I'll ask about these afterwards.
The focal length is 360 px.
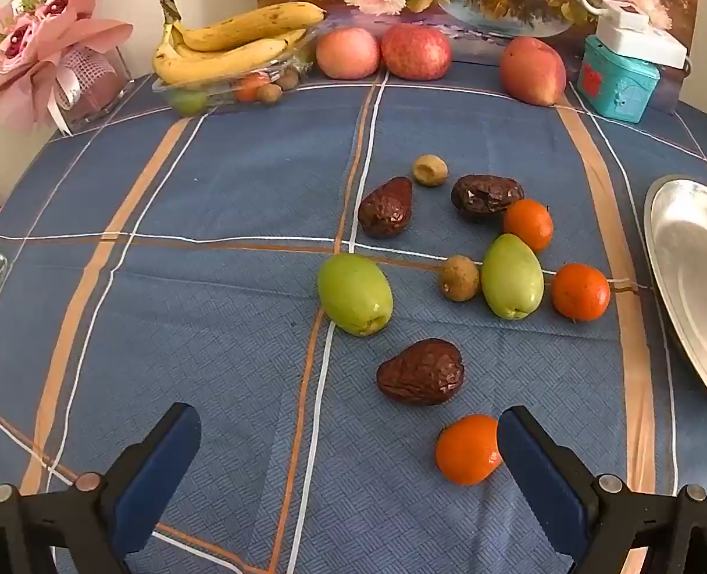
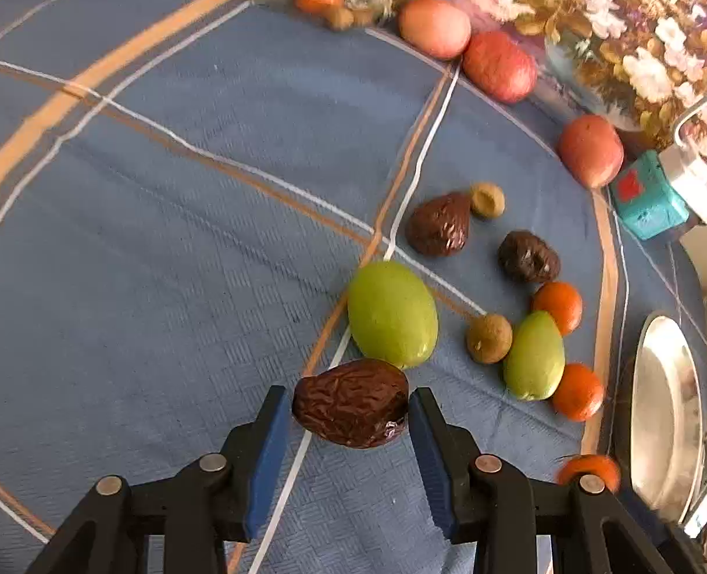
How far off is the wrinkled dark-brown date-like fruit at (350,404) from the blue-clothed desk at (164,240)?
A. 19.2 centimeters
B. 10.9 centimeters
B

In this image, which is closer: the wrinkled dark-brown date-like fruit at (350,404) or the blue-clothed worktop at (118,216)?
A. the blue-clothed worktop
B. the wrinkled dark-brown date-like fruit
B

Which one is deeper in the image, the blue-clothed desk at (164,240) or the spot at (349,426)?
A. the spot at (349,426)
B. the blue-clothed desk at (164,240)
B

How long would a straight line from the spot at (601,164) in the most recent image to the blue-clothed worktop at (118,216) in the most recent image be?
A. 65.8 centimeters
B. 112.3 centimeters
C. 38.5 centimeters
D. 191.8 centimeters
C

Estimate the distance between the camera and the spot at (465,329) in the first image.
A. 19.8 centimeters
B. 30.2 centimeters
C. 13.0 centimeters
A

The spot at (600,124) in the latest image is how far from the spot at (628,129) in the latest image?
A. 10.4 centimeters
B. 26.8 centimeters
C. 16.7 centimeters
A

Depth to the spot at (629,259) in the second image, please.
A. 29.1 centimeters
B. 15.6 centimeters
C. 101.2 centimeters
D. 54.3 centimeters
A

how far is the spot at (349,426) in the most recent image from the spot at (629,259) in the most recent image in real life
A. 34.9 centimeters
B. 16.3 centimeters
A

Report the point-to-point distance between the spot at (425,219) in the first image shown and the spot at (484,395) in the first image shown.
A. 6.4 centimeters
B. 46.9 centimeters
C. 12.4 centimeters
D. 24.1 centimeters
C

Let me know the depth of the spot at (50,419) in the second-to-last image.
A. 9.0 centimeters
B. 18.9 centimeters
B

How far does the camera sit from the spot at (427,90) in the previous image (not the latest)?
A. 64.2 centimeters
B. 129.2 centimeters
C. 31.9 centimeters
C

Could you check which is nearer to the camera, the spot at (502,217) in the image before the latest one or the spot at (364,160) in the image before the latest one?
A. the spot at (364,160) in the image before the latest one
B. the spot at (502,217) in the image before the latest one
B

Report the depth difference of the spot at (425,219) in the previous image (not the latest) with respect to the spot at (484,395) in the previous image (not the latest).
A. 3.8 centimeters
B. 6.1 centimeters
B

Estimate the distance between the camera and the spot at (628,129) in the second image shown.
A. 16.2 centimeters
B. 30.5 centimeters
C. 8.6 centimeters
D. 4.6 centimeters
B

